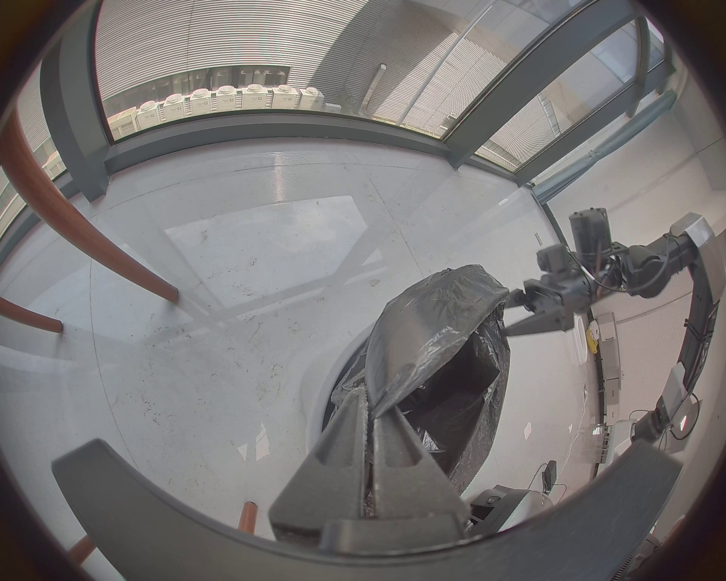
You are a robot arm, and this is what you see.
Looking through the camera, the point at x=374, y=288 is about 47 centimeters away.
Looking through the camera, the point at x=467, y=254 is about 69 centimeters away.
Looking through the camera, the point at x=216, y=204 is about 37 centimeters away.
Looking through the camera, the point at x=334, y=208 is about 49 centimeters away.
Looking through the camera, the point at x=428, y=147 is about 79 centimeters away.
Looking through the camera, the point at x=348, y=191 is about 53 centimeters away.
